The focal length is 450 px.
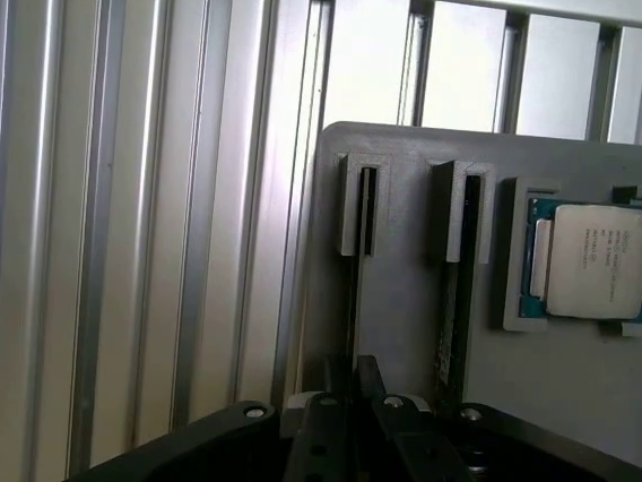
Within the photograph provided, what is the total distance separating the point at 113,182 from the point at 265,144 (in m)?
0.06

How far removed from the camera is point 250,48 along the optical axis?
0.17 m

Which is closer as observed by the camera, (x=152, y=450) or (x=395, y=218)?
(x=152, y=450)

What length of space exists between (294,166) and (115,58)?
8.2cm

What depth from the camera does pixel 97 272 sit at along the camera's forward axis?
17.4 centimetres

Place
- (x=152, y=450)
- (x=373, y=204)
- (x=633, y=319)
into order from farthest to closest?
(x=633, y=319) > (x=373, y=204) > (x=152, y=450)

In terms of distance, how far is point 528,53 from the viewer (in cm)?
18.1

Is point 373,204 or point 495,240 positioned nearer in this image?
point 373,204

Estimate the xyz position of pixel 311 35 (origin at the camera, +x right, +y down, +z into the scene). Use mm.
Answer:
(-4, -82, 177)

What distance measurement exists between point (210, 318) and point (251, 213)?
0.04 m

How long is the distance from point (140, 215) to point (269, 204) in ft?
0.17

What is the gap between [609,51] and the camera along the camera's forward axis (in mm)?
187

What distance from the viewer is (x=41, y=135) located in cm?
16.9

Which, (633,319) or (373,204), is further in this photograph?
(633,319)

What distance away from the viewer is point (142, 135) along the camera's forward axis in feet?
0.56

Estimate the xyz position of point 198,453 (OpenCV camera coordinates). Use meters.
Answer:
(-0.024, 0.042, 0.087)

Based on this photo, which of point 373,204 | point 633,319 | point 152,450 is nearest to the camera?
point 152,450

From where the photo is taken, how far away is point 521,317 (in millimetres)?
166

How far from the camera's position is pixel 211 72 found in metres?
0.17

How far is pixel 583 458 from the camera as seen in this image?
0.274 ft

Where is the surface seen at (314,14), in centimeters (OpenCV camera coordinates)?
(-0.3, -9.1, 17.7)

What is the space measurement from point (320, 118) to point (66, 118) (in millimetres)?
99

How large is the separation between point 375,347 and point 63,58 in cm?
16.4
